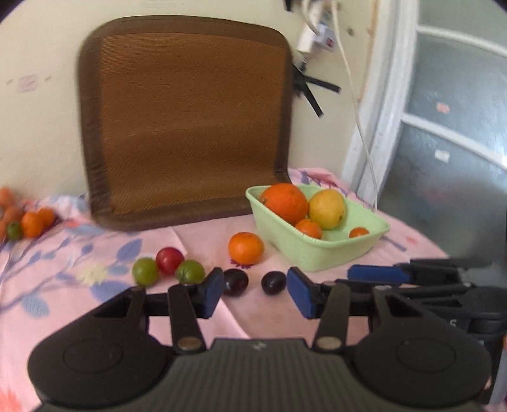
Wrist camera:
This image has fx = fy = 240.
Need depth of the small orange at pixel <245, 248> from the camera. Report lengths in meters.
0.254 m
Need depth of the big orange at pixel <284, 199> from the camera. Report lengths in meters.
0.319 m
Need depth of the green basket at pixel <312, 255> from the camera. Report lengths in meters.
0.248 m
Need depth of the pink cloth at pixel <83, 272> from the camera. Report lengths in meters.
0.193 m
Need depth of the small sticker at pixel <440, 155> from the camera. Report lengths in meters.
0.422 m
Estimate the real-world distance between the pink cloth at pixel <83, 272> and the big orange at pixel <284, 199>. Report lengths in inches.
10.5 in
